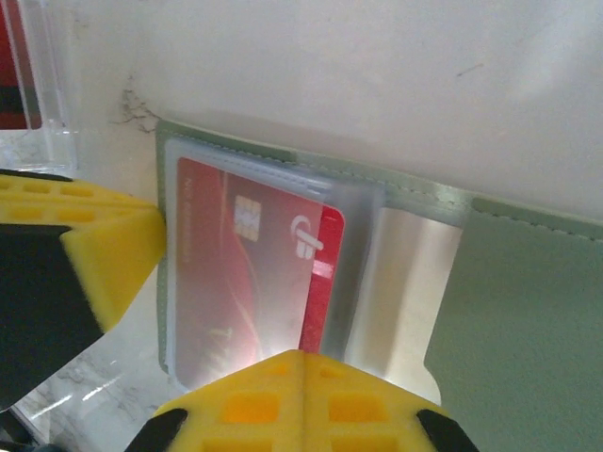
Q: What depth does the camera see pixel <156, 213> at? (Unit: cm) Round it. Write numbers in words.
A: Thirteen centimetres
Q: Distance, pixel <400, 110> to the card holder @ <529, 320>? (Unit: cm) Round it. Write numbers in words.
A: Five centimetres
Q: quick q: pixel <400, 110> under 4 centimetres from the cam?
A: No
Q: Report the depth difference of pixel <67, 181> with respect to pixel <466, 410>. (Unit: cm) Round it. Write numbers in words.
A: Five centimetres
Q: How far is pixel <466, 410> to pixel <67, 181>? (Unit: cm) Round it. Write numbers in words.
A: Fifteen centimetres
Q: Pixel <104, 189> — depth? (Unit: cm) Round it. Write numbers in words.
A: Fourteen centimetres
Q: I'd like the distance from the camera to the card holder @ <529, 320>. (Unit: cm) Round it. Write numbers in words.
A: Eight centimetres
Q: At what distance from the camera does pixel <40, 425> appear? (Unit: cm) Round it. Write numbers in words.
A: Twenty-nine centimetres
